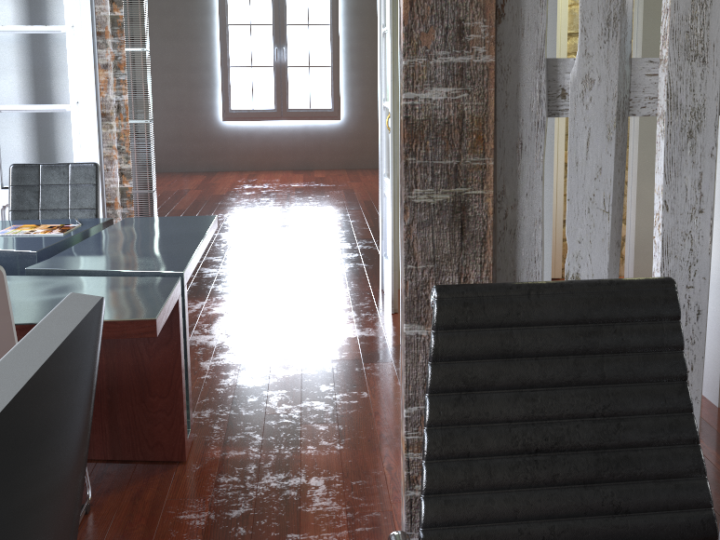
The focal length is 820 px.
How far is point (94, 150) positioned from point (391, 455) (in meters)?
2.65

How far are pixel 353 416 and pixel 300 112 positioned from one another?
8139 mm

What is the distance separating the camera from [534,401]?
137 cm

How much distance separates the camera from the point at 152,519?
2675mm

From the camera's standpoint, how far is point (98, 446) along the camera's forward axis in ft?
10.00

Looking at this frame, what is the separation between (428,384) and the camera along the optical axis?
4.45ft

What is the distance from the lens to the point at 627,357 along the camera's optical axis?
1376 mm

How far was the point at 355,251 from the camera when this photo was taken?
6.28 m

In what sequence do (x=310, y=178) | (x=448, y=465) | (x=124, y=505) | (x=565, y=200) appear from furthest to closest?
(x=310, y=178) > (x=565, y=200) > (x=124, y=505) > (x=448, y=465)

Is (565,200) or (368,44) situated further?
(368,44)

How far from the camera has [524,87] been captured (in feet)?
5.23

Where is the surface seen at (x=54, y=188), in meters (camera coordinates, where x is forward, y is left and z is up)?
(4.15, 1.51, 0.41)

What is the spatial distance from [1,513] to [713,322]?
3.37 metres

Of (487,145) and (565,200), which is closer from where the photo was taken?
(487,145)

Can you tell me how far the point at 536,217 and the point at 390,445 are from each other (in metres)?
1.66

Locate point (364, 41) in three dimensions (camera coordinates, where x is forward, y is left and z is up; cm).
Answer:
(1096, -5, 310)

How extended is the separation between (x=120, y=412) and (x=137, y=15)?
2.42 m

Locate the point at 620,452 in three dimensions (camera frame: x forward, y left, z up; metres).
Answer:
(1.37, -0.43, -0.30)

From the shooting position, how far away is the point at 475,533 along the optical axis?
1.34m

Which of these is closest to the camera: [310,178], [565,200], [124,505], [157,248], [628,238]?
[124,505]

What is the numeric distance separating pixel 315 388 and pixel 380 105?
199cm

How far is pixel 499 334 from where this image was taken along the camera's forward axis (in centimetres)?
135

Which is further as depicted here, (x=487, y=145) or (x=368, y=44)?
(x=368, y=44)
